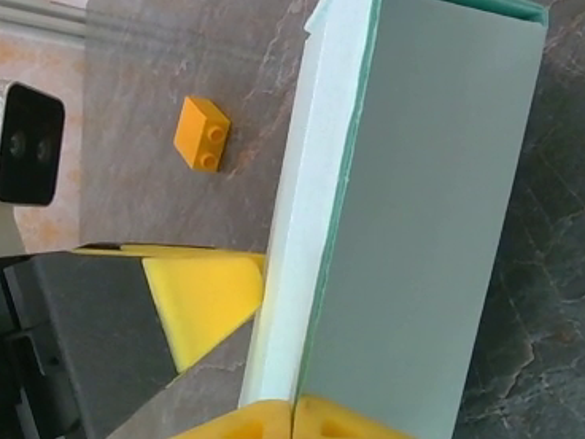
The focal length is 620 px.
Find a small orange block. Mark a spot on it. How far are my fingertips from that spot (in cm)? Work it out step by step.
Where the fingertips would meet: at (296, 429), depth: about 9.3 cm
Small orange block: at (201, 135), depth: about 34.5 cm
Ahead = object depth - fingertip depth = 34.5 - 9.3 = 25.2 cm
Right of the fingertips: about -5.2 cm
Down from the fingertips: about -6.8 cm
Total distance = sqrt(ahead^2 + right^2 + down^2) = sqrt(25.2^2 + (-5.2)^2 + (-6.8)^2) = 26.6 cm
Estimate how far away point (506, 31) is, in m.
0.13
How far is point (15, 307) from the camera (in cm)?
19.4
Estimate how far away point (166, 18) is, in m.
0.47
